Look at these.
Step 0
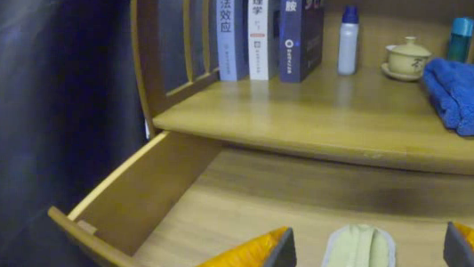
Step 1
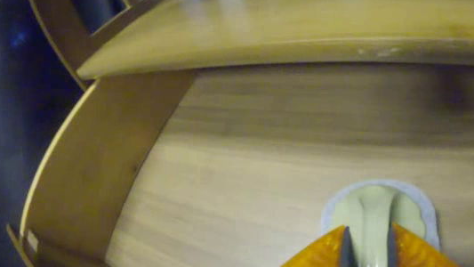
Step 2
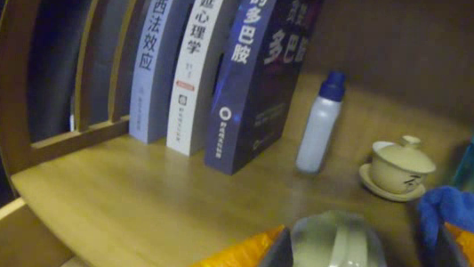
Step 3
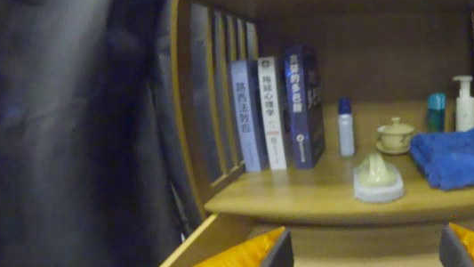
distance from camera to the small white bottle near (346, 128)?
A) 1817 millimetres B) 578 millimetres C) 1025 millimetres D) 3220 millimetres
B
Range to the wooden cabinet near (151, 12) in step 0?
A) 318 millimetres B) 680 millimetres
A
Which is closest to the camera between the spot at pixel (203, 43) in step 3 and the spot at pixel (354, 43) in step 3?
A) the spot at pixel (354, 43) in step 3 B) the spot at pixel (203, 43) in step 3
A
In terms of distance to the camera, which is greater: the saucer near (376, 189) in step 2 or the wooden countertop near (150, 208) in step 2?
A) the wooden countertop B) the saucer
B
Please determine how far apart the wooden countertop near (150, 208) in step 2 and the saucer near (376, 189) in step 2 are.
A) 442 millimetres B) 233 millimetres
B
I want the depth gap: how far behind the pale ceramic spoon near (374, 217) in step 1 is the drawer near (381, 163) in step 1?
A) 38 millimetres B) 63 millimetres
B
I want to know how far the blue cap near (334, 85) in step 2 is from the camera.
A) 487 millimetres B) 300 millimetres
B
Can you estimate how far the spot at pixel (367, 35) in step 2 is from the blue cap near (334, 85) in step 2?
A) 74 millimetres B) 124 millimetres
B
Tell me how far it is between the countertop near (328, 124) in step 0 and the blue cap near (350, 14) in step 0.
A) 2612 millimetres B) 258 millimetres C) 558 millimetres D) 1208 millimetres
B
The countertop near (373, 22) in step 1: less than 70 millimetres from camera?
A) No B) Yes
A
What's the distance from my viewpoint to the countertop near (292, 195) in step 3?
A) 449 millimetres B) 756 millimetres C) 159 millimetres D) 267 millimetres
A
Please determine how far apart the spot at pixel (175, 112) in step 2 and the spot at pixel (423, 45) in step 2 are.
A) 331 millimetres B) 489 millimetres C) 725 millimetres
A
